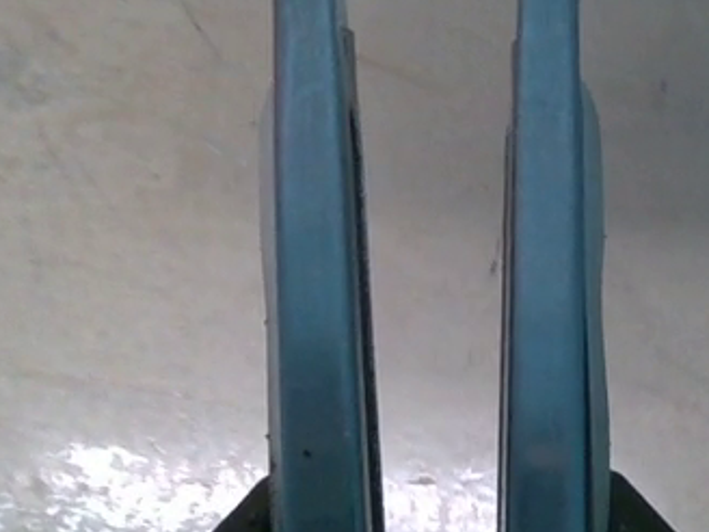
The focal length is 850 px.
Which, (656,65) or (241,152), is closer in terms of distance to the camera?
(656,65)

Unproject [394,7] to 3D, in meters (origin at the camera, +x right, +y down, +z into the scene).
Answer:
(0.010, -0.061, 0.199)

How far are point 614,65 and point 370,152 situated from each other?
0.061 metres

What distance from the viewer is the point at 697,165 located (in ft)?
0.620

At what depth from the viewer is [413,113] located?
0.659 ft

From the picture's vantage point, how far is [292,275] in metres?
0.084

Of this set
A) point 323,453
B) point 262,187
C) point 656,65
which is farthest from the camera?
point 262,187

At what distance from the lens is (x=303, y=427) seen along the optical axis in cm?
8.1

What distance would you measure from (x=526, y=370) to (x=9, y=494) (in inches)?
7.57

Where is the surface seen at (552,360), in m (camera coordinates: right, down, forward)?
(0.019, 0.009, 0.081)

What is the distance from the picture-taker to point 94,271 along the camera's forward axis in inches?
8.72

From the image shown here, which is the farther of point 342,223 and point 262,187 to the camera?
point 262,187

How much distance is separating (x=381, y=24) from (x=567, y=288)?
133 mm

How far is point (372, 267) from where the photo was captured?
207 mm

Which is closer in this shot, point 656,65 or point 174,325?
point 656,65

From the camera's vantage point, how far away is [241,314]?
215 millimetres

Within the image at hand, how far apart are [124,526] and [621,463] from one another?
128 millimetres

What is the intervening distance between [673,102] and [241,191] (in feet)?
0.346

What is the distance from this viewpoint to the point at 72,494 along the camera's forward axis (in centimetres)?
23.0

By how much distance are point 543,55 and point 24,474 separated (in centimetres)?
19.5

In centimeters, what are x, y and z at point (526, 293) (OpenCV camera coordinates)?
(1.7, 0.3, 8.2)

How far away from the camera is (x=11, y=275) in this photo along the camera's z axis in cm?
22.6

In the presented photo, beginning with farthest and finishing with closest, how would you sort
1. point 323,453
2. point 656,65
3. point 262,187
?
point 262,187
point 656,65
point 323,453
